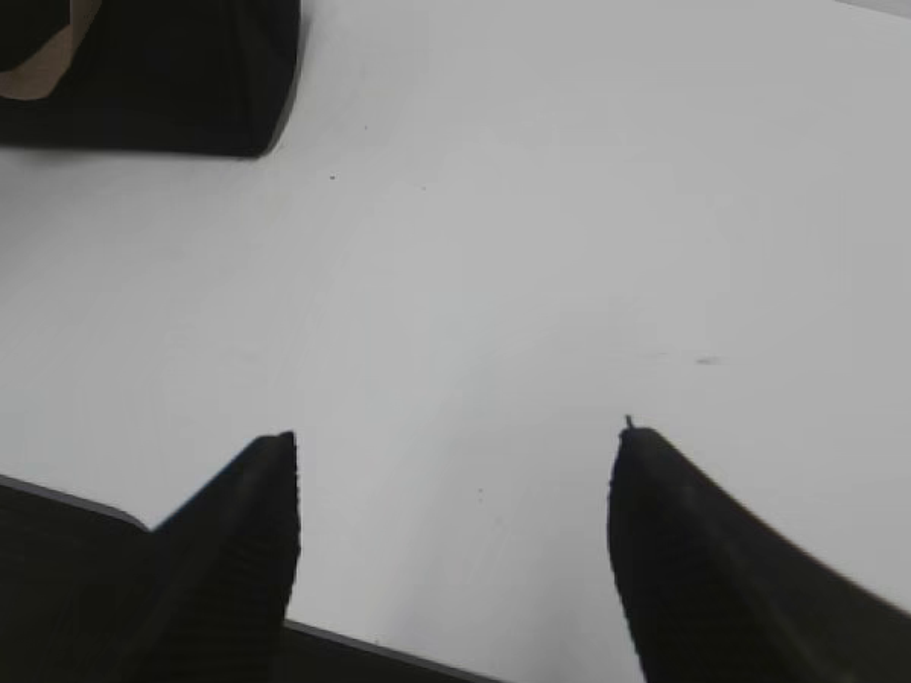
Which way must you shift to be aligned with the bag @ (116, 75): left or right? left
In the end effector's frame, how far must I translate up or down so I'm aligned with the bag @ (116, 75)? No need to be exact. up: 0.03 meters
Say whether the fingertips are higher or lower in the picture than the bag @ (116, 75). lower
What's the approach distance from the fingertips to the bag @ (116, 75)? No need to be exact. 0.33 meters
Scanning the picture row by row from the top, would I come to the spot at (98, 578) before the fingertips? no
